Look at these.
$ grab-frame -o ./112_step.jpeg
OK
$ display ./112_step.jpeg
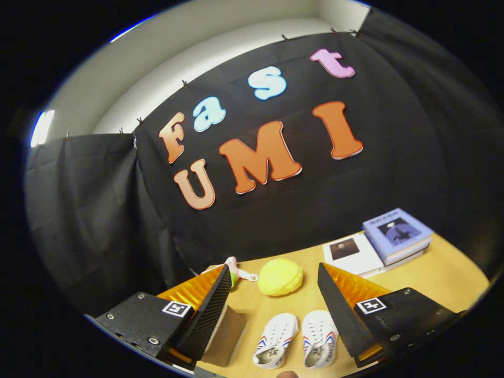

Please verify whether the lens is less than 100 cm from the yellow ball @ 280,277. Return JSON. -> {"value": true}
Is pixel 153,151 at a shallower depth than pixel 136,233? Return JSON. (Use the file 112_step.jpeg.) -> {"value": false}
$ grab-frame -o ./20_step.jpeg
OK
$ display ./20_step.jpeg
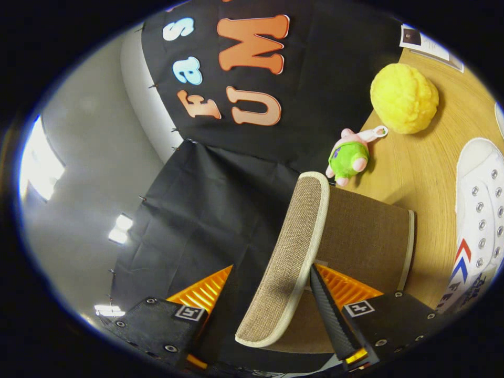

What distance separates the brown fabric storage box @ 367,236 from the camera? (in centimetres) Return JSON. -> {"value_cm": 14.5}
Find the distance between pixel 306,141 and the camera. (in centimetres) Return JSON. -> {"value_cm": 88.4}
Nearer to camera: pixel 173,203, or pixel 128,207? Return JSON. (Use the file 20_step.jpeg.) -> {"value": "pixel 173,203"}
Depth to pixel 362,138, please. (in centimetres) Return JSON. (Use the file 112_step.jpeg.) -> {"value_cm": 63.2}
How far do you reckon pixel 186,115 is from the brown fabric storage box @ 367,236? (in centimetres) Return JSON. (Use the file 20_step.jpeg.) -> {"value_cm": 138.2}
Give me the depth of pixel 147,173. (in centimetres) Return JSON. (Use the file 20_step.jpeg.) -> {"value_cm": 200.9}
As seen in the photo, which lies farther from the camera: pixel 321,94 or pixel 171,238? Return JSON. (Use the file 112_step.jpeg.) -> {"value": "pixel 171,238"}
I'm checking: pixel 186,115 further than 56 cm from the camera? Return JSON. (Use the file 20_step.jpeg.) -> {"value": true}
